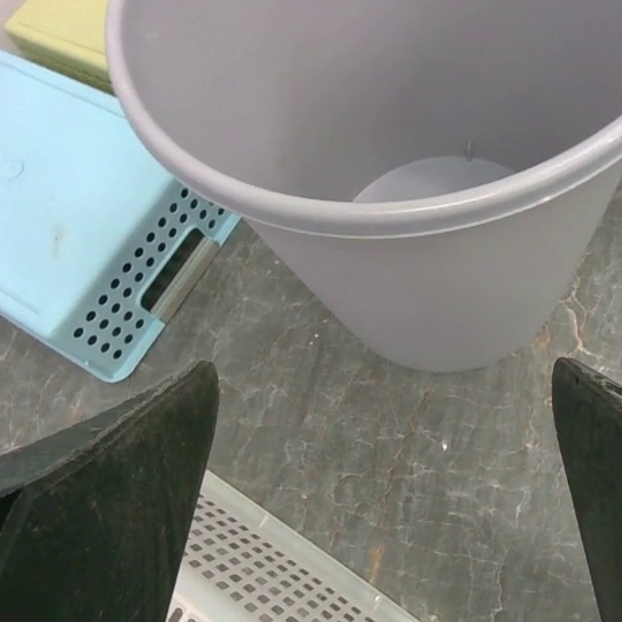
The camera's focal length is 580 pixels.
The large container @ 409,116 — left of the gripper or not? Reply YES or NO.
Answer: NO
Along the direction of approach, how far does the large container @ 409,116 lie ahead of the tips?
Answer: 32.5 cm
